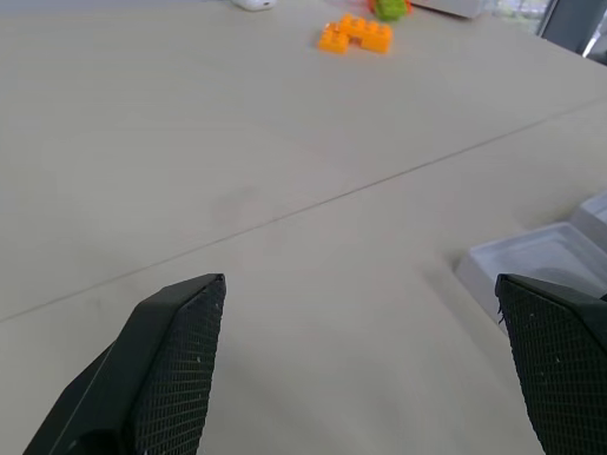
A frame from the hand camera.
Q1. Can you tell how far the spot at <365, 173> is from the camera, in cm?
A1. The camera is separated from the spot at <365, 173> by 33.4 cm.

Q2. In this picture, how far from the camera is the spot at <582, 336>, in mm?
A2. From where the picture was taken, the spot at <582, 336> is about 70 mm away.

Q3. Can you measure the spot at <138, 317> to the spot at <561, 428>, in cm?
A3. Measured in 3D, the distance from the spot at <138, 317> to the spot at <561, 428> is 7.2 cm.

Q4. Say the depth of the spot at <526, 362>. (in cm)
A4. From where the picture was taken, the spot at <526, 362> is about 8.7 cm away.

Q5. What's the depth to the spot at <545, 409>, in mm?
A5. The estimated depth of the spot at <545, 409> from the camera is 79 mm.

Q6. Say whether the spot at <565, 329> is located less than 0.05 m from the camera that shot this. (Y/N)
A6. N.

